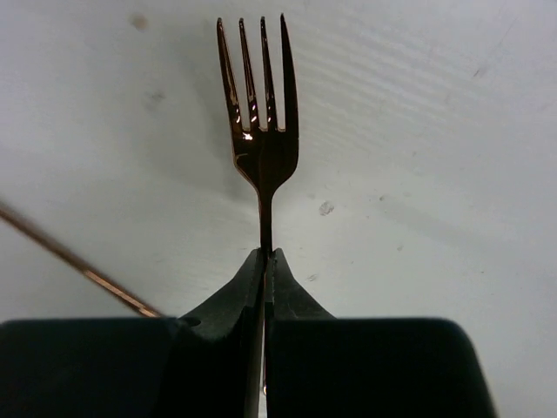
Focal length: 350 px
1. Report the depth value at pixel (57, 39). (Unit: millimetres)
125mm
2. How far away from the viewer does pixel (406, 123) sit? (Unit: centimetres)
14.3cm
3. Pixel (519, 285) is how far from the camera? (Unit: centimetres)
19.7cm
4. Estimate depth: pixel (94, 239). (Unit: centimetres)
17.7cm
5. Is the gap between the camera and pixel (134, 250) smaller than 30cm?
yes
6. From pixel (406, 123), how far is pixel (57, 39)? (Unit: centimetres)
13.8cm
